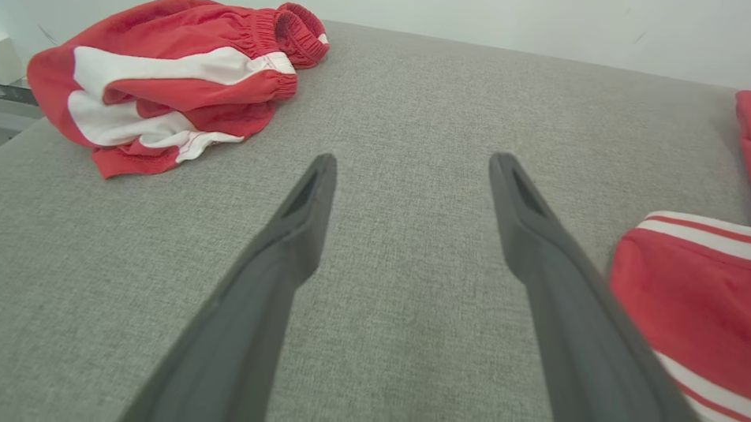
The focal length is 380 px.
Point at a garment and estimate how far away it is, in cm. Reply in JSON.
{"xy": [164, 84], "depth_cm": 20.9}
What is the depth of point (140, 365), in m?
0.15
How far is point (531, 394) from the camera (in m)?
0.15
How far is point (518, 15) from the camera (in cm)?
57.5
